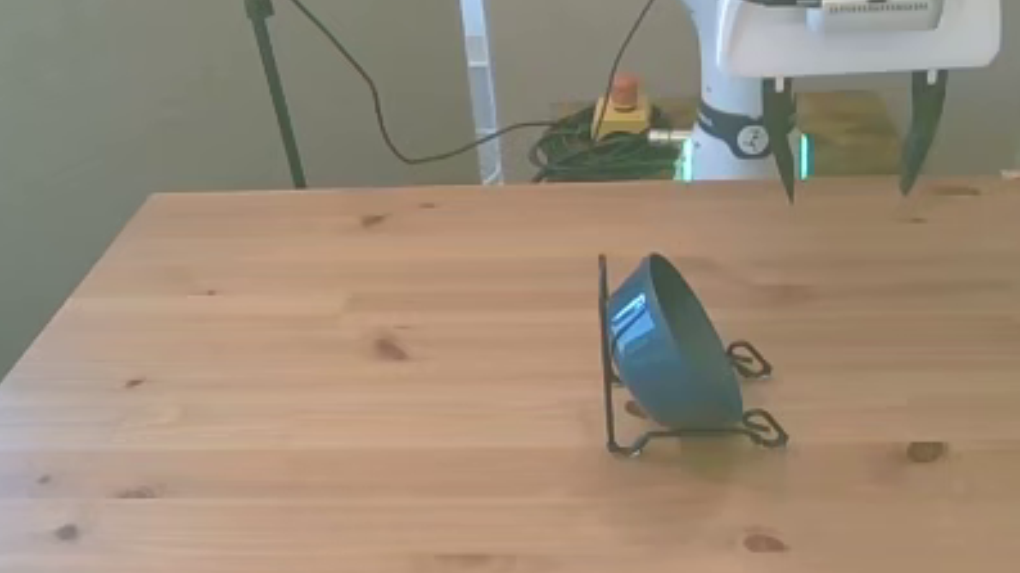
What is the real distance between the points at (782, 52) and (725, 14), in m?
0.050
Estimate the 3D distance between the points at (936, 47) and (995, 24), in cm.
4.1
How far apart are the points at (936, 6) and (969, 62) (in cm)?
4.7
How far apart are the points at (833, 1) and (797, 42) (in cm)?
3.6
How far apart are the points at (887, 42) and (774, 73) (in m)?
0.079
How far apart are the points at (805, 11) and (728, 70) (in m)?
0.065
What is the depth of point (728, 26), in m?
0.690
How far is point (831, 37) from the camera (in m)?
0.695
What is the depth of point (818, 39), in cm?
69.6
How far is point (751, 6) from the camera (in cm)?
68.7
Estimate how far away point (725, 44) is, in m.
0.697
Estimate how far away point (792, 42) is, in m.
0.697
